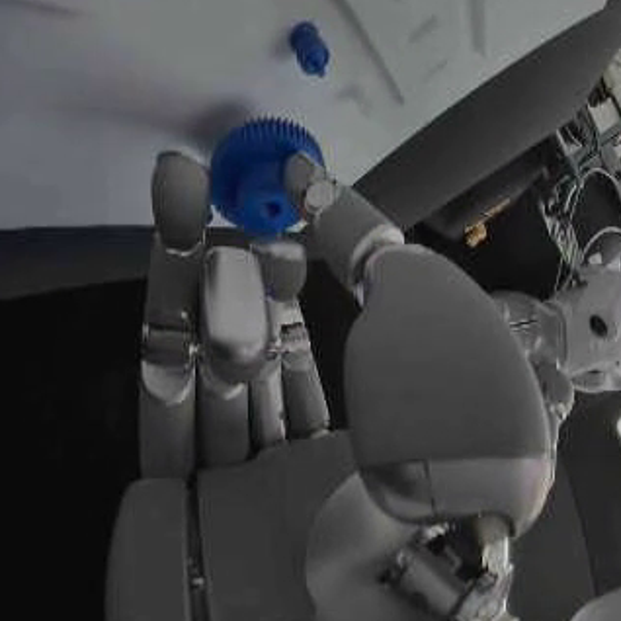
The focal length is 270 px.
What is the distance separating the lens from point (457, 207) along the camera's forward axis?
3.549ft

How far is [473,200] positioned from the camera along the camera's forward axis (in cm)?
104.7

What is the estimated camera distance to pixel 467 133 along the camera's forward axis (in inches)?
9.80

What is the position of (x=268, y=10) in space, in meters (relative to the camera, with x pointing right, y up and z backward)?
(-0.019, 0.093, -0.075)

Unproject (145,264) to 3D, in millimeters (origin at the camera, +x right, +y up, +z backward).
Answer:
(-158, 32, -220)

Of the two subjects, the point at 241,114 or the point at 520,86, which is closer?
the point at 241,114

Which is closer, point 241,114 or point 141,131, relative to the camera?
point 141,131

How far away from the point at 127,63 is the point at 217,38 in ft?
0.119

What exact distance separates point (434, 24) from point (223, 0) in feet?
0.352

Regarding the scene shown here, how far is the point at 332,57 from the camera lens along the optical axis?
0.107 metres

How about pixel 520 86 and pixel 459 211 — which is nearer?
pixel 520 86

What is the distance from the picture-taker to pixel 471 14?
9.1cm

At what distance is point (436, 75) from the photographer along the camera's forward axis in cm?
13.3

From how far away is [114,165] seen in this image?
0.104 metres

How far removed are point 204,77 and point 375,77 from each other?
3.92 inches

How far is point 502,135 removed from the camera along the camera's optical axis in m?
0.291

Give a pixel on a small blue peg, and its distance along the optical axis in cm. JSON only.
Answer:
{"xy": [311, 49], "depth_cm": 8.6}

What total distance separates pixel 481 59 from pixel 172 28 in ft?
0.655

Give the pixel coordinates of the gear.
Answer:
(268, 174)
